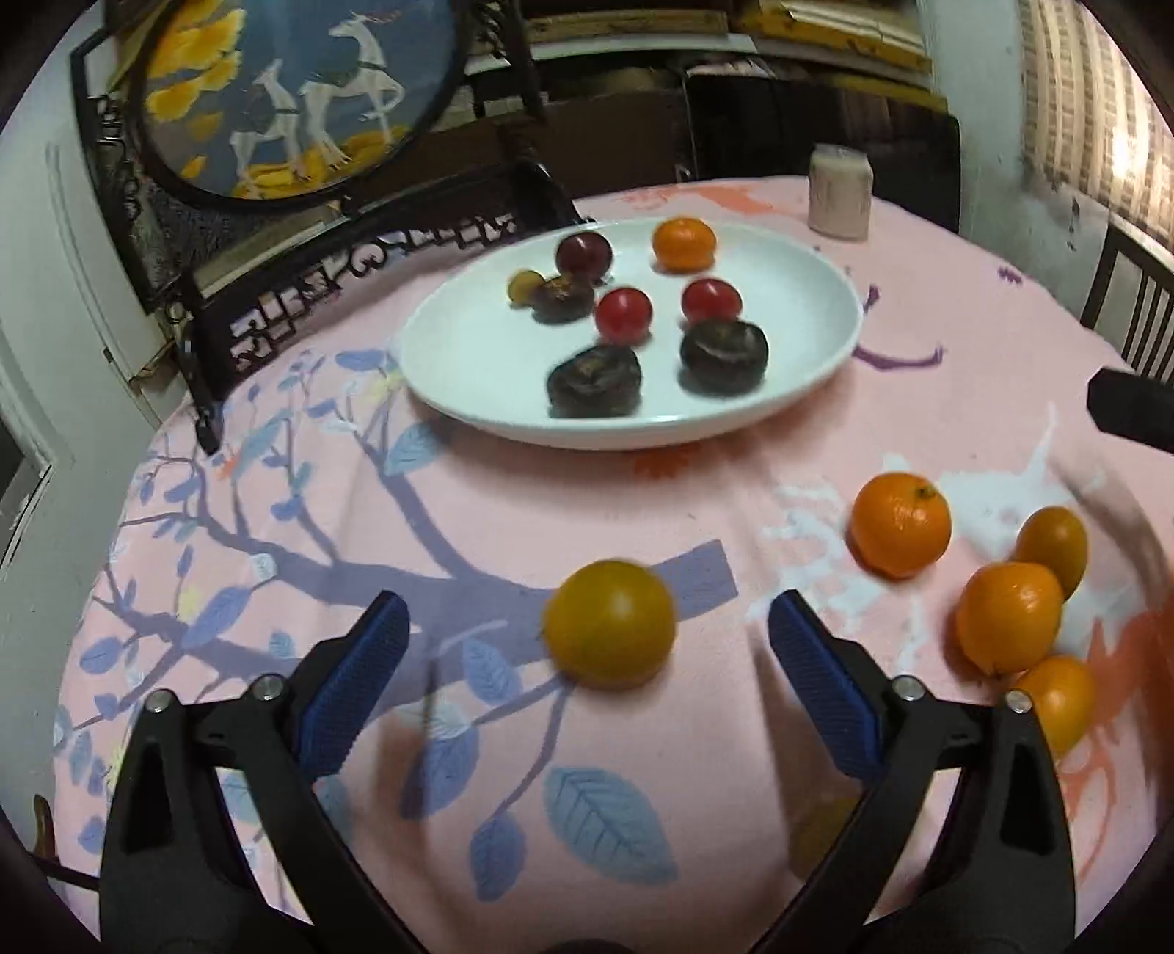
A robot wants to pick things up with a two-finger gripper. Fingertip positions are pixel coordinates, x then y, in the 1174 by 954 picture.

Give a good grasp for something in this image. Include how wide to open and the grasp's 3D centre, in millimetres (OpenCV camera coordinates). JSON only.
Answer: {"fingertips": [[878, 470], [900, 622]], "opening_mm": 65, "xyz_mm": [107, 26, 132]}

